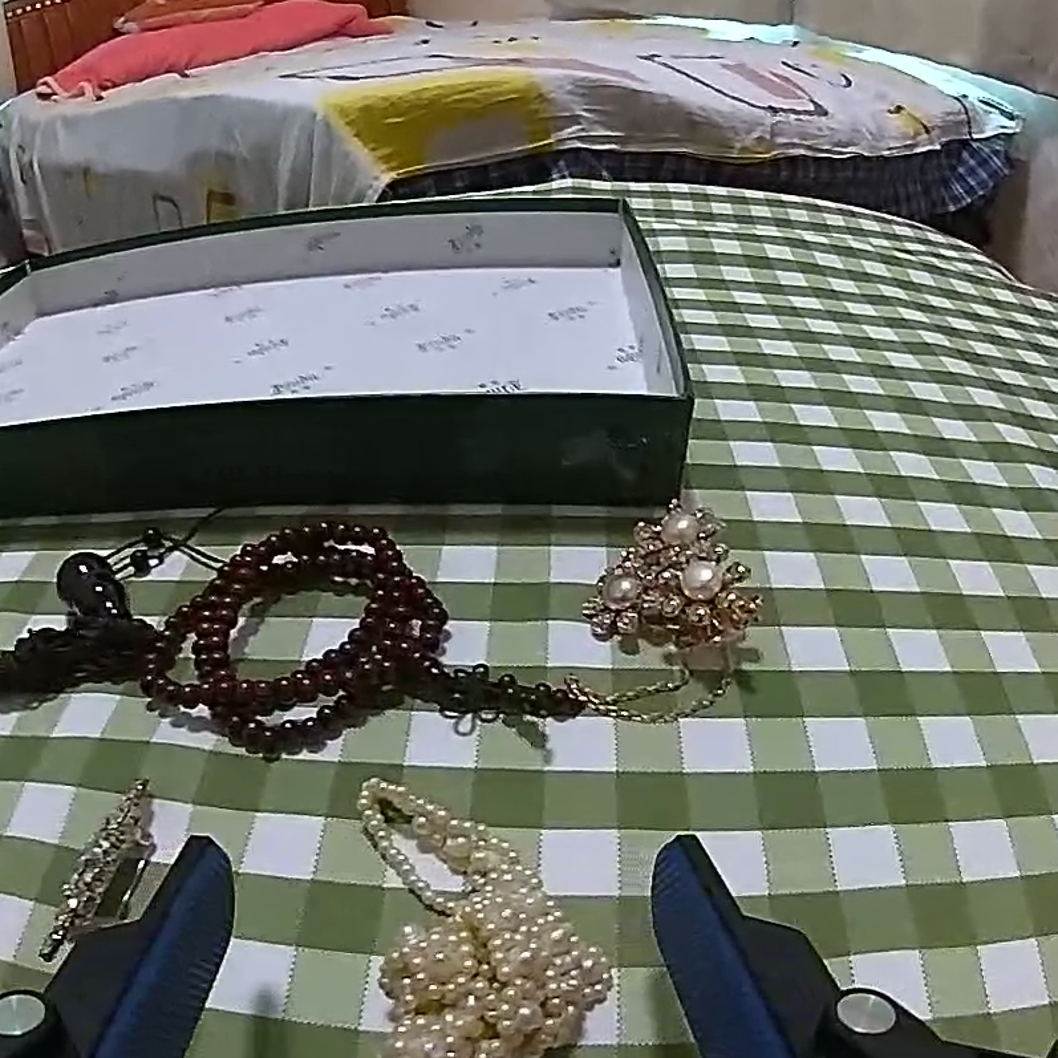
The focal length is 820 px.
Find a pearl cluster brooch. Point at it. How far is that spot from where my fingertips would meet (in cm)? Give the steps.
Where the fingertips would meet: at (452, 872), depth ≈ 12.9 cm
Pearl cluster brooch: at (677, 591), depth ≈ 18.0 cm
Ahead = object depth - fingertip depth = 18.0 - 12.9 = 5.1 cm
Right of the fingertips ≈ 5.1 cm
Down from the fingertips ≈ -4.9 cm
Total distance = sqrt(ahead^2 + right^2 + down^2) = sqrt(5.1^2 + 5.1^2 + (-4.9)^2) = 8.7 cm
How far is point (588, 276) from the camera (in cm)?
35.3
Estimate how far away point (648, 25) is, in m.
1.45
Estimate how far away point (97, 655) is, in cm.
19.0
